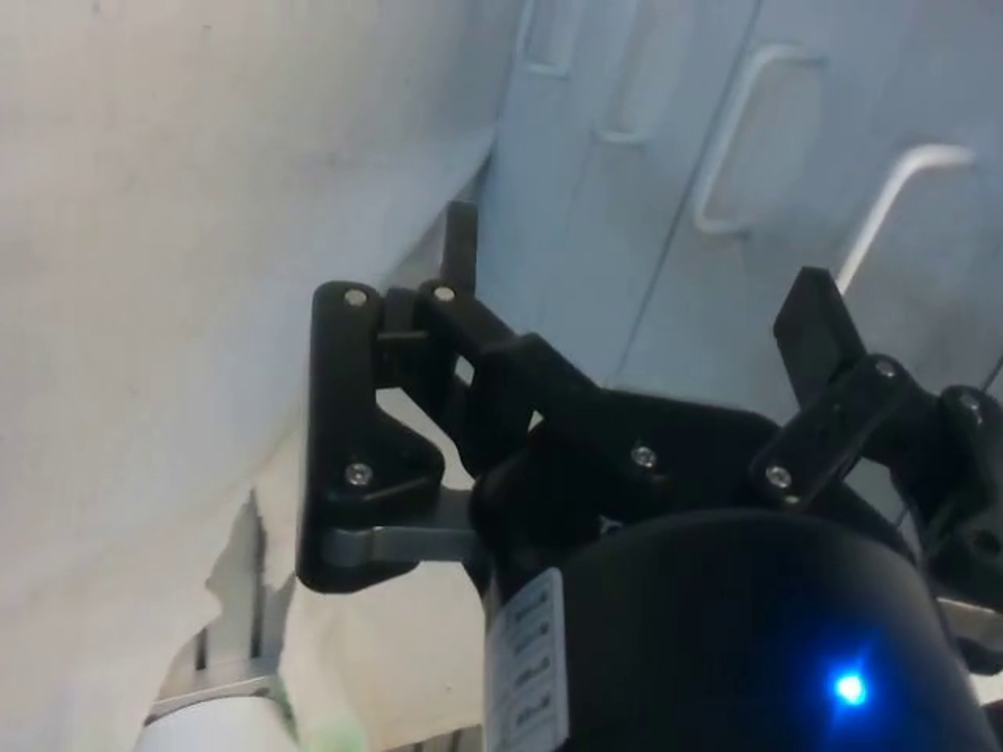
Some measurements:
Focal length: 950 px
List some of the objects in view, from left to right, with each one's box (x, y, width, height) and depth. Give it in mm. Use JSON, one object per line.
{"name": "white cylindrical object", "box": [694, 44, 130, 193], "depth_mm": 304}
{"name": "white cylindrical object", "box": [837, 144, 139, 151], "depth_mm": 255}

